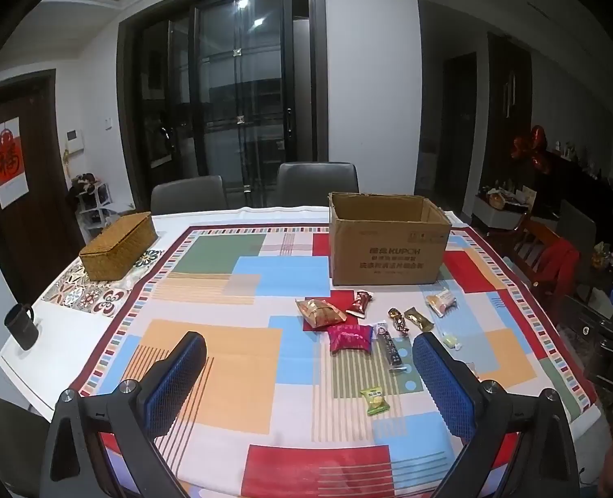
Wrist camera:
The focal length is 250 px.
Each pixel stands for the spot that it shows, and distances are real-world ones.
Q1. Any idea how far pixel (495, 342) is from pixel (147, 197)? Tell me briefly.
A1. The distance of pixel (495, 342) from pixel (147, 197) is about 91.8 inches.

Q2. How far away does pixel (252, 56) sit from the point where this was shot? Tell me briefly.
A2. The range from the camera to pixel (252, 56) is 49.8 inches.

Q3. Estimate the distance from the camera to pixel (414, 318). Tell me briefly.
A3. Along the camera's viewing axis, pixel (414, 318) is 16.0 inches out.

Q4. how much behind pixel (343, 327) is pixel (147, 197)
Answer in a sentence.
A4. Subtracting the depth of pixel (343, 327) from that of pixel (147, 197) gives 56.1 inches.

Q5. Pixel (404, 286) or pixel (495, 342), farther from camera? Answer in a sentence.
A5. Of pixel (404, 286) and pixel (495, 342), the more distant from the viewpoint is pixel (404, 286).

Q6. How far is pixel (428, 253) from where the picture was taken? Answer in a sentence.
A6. The distance from the camera to pixel (428, 253) comes out to 17.9 inches.

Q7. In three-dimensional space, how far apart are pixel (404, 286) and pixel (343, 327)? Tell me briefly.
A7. The 3D distance between pixel (404, 286) and pixel (343, 327) comes to 7.8 inches.

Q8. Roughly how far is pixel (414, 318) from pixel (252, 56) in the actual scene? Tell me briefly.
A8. The straight-line distance between pixel (414, 318) and pixel (252, 56) is 68.1 inches.

